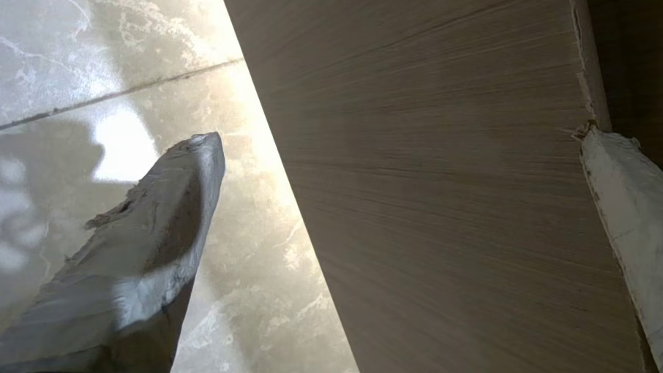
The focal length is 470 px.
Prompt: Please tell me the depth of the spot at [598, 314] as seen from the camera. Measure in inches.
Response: 4.9 in

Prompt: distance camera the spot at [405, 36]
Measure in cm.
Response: 15.2 cm

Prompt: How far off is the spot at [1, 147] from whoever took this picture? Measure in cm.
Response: 45.2 cm

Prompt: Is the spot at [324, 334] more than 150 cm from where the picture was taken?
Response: No

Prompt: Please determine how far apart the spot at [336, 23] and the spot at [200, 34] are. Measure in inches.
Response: 14.6 in

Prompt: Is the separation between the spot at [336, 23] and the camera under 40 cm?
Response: Yes

